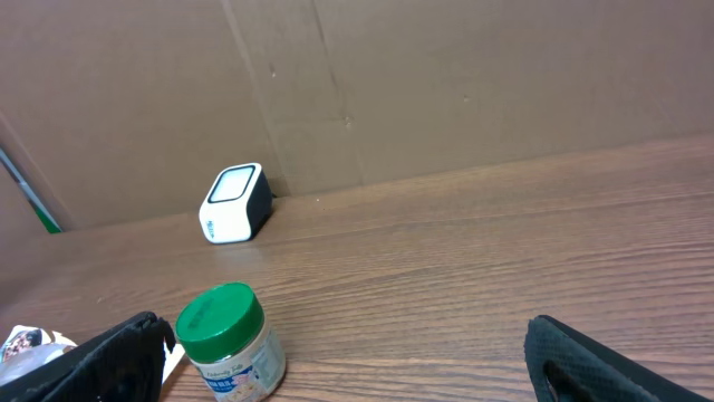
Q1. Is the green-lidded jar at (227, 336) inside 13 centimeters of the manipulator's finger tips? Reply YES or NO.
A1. NO.

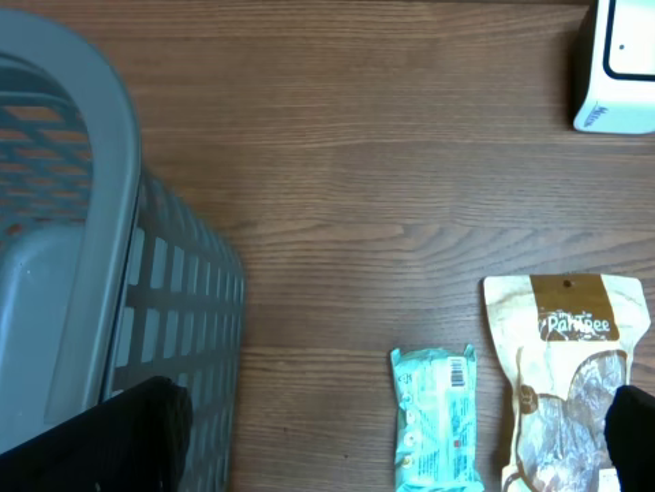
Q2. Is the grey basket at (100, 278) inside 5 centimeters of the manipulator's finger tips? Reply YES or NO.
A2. NO.

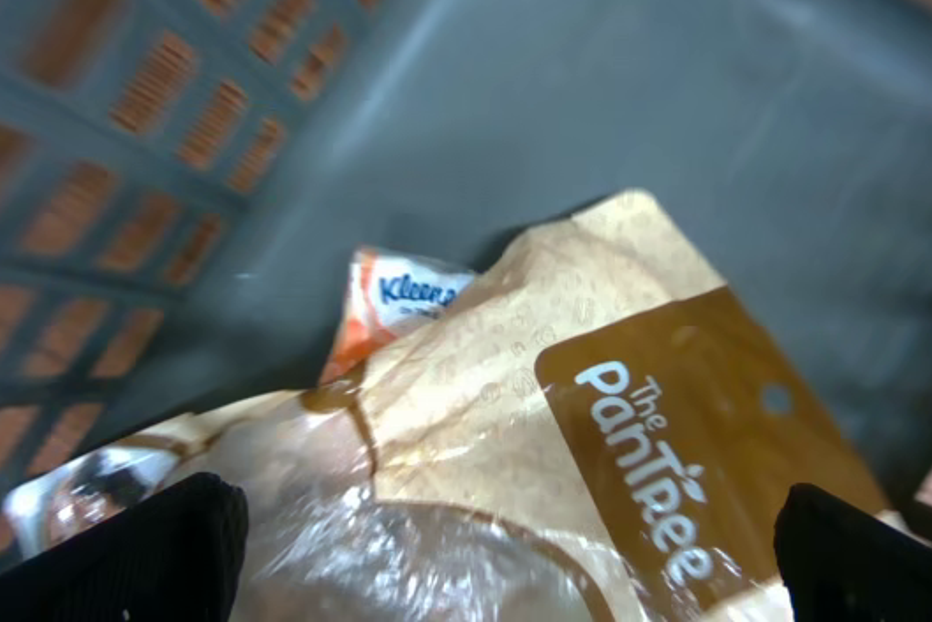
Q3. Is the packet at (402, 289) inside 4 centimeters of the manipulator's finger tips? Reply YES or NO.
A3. NO.

